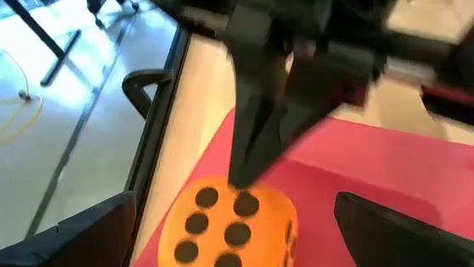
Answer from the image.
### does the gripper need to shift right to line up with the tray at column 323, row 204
yes

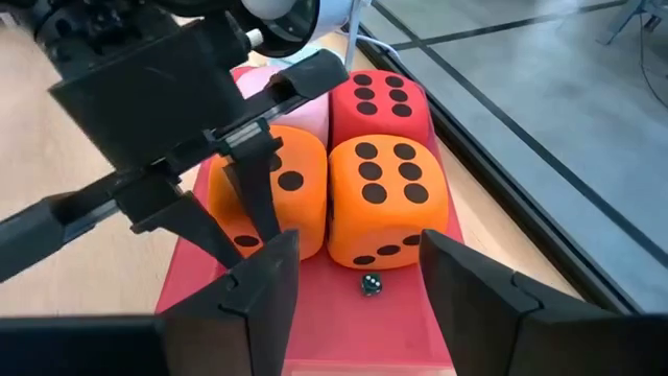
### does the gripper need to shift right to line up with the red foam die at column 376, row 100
yes

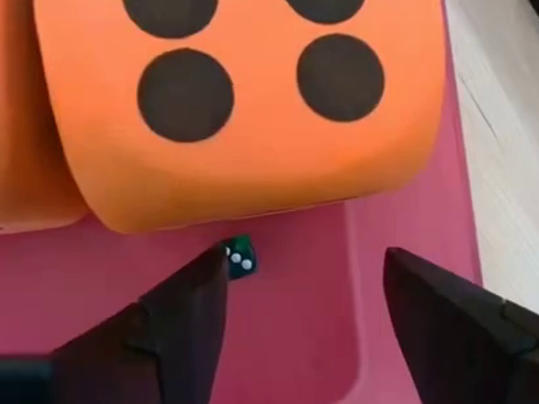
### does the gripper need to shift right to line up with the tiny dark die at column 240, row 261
no

